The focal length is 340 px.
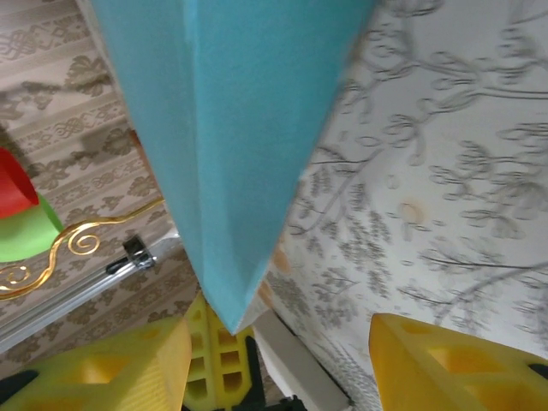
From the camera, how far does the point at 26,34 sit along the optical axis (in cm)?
41.0

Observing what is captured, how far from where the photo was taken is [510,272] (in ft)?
0.332

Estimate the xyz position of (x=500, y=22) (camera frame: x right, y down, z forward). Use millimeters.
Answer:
(48, -39, 71)

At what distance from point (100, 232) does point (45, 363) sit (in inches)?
30.16

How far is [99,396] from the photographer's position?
0.186 feet

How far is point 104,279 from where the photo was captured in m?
0.824

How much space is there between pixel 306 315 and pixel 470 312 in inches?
7.64

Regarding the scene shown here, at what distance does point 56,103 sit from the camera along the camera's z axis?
49.0cm

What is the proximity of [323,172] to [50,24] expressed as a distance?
17.88 inches

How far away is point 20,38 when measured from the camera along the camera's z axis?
0.408 metres

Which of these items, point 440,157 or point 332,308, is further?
point 332,308

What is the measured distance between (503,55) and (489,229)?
5.0 centimetres

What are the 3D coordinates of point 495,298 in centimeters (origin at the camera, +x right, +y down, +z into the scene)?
(7.4, 3.1, 11.2)

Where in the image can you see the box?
(232, 128)

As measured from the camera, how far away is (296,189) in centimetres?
18.8

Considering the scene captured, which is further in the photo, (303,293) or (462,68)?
(303,293)

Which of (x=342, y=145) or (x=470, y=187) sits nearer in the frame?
(x=470, y=187)

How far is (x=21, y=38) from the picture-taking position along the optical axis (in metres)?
0.409
